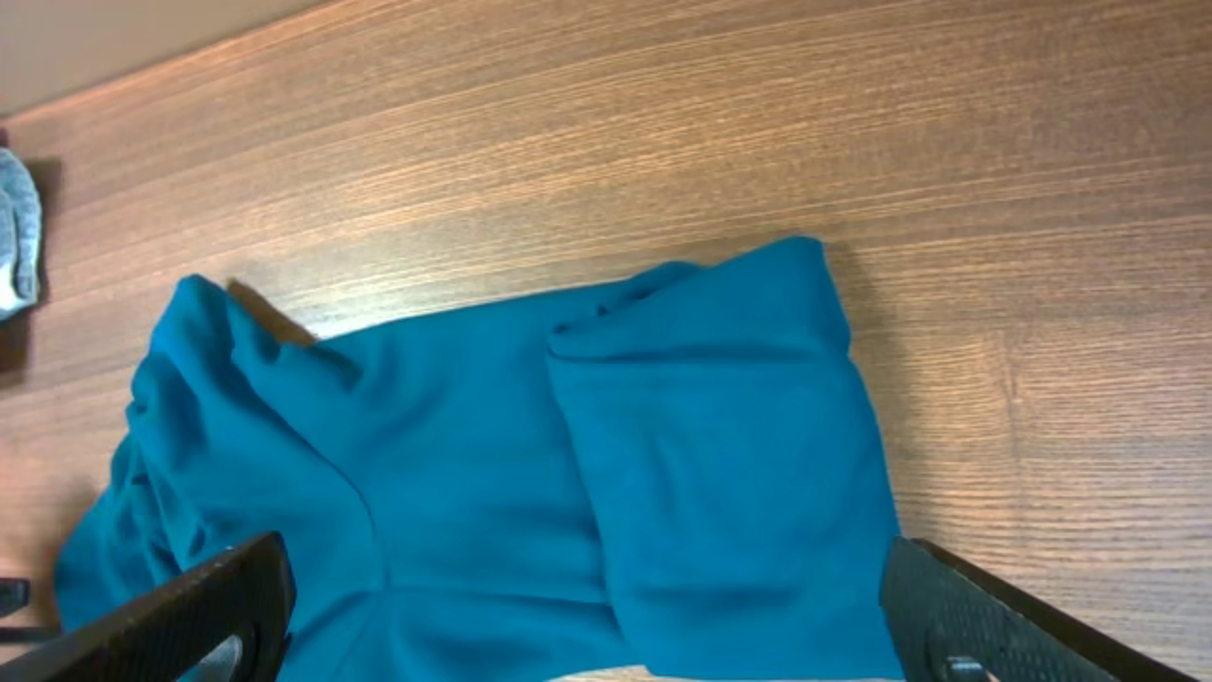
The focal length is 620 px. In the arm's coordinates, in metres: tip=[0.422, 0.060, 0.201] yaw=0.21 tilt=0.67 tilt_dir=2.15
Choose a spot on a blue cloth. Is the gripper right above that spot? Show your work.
Blue cloth: at (561, 474)
Where the gripper would land: (714, 495)
Offset right in the picture ≈ -0.079 m
Offset up in the picture ≈ 0.008 m
Picture right, in the arm's axes = (cos(yaw), sin(yaw)) = (cos(0.21), sin(0.21)) = (0.978, 0.208)
Picture up, in the arm's axes = (-sin(yaw), cos(yaw)) = (-0.208, 0.978)
Move = offset right × picture right + offset up × picture up = -0.079 × (0.978, 0.208) + 0.008 × (-0.208, 0.978) = (-0.079, -0.009) m
New position = tip + move = (0.422, 0.060) + (-0.079, -0.009) = (0.343, 0.051) m
Length of the move = √((-0.079)² + (-0.009)²) = 0.080 m
Lined up (within 0.02 m)? 0.080 ≥ 0.02, so no
